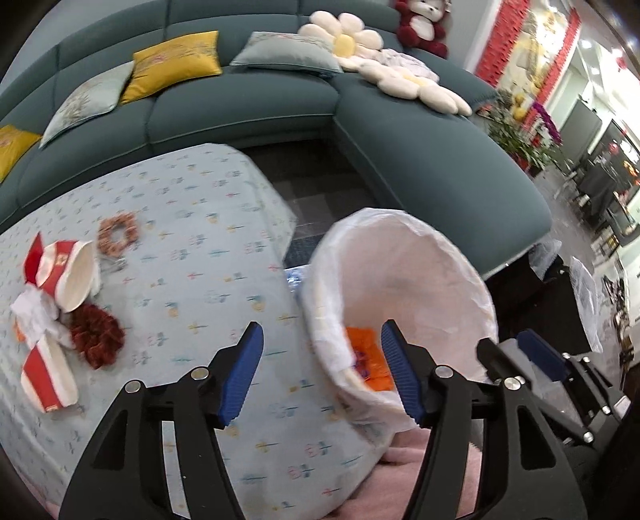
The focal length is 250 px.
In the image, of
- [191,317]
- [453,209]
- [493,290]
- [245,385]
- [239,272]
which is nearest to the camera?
[245,385]

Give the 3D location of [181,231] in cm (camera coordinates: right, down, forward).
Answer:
(-18.4, -3.9, 28.8)

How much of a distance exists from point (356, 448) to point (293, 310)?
0.16 m

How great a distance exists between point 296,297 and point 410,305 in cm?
25.0

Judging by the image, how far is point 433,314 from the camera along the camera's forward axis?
14.88 inches

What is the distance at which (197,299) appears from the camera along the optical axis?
0.804 feet

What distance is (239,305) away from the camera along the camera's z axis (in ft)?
0.82

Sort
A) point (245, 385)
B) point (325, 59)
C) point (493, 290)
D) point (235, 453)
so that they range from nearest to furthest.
point (245, 385)
point (235, 453)
point (325, 59)
point (493, 290)

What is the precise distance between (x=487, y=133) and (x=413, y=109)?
1.12 meters

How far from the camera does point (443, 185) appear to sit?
1.741 ft

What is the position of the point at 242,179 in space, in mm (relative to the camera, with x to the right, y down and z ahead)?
(-122, -126, 355)

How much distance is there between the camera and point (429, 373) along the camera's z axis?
0.08 meters

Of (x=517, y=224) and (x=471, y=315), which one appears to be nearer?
(x=471, y=315)

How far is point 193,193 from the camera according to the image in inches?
12.83

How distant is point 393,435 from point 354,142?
78.1 centimetres

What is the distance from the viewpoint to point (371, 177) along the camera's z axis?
2.372 feet

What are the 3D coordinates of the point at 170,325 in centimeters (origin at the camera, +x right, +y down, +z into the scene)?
(-16.2, 7.0, 22.2)

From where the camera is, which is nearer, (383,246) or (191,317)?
(191,317)

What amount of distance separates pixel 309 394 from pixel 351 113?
33.05 inches

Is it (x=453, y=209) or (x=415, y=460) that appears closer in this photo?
(x=415, y=460)

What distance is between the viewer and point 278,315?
25.1cm

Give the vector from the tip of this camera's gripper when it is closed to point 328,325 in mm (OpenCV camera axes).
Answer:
(7, 26, 94)

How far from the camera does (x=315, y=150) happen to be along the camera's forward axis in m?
1.17

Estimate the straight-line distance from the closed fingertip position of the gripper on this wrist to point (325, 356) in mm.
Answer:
92

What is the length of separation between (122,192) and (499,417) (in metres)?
0.50

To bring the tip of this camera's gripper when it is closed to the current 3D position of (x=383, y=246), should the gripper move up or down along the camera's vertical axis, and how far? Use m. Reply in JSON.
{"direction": "up", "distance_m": 0.054}

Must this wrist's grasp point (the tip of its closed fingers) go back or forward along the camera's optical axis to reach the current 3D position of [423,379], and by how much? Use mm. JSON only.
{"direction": "back", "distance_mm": 57}
